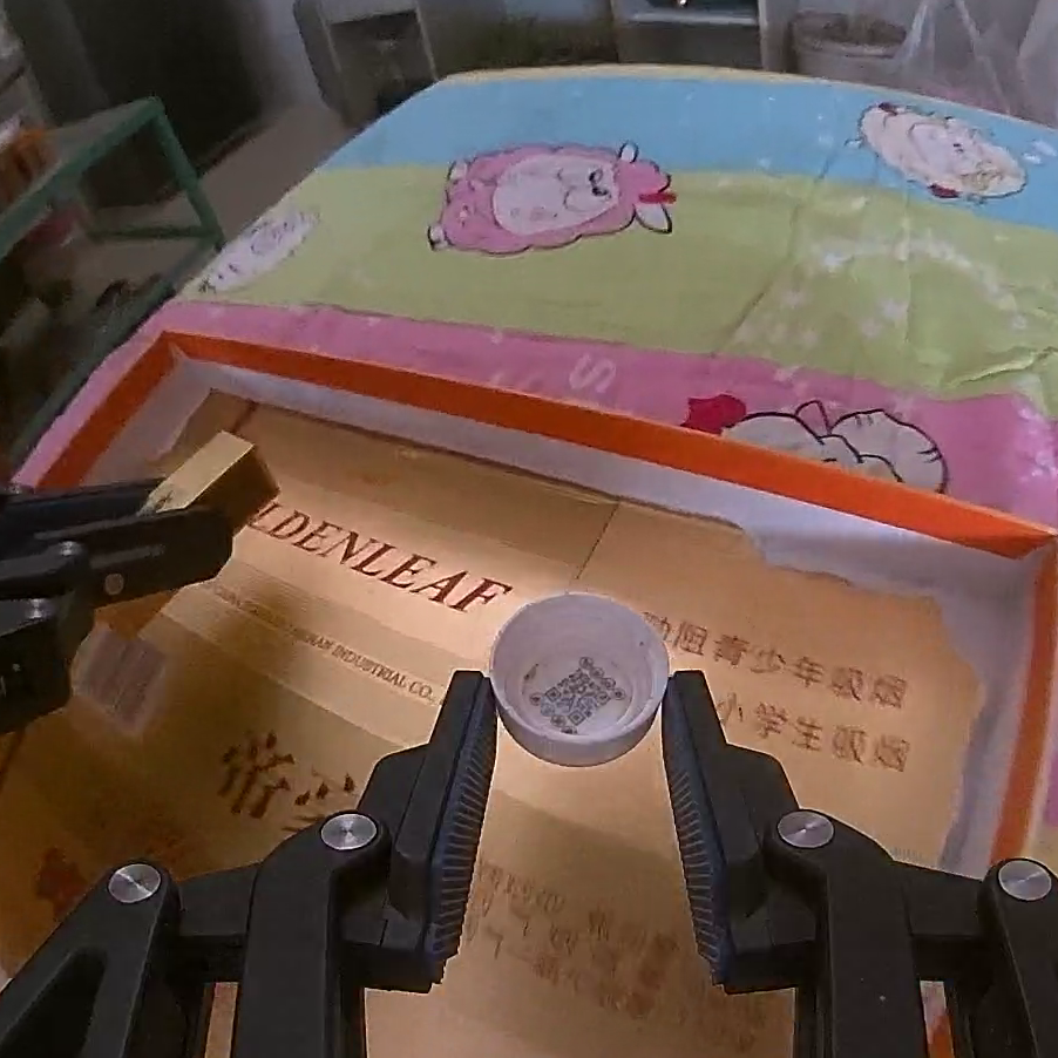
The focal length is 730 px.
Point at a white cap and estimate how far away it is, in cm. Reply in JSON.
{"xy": [581, 667], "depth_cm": 12.6}
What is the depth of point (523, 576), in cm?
18.7
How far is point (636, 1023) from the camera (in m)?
0.117
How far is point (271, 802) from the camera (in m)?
0.155
